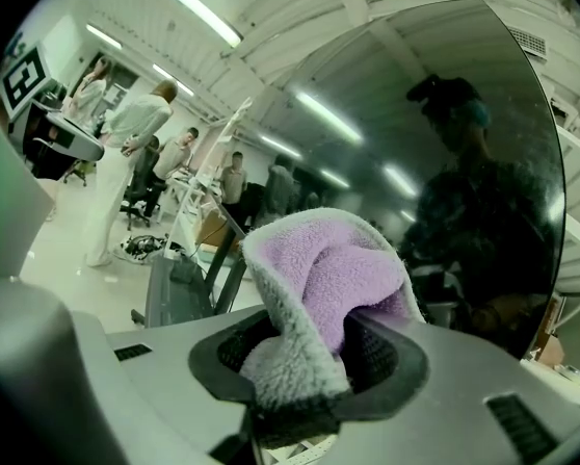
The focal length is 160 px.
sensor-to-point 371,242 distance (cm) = 9.2
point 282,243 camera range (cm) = 8.9
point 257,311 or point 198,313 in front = point 257,311
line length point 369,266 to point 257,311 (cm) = 6.8
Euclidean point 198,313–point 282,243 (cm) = 67.3
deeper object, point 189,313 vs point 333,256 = point 189,313
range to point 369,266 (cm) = 7.9
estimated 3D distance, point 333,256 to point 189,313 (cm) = 67.8
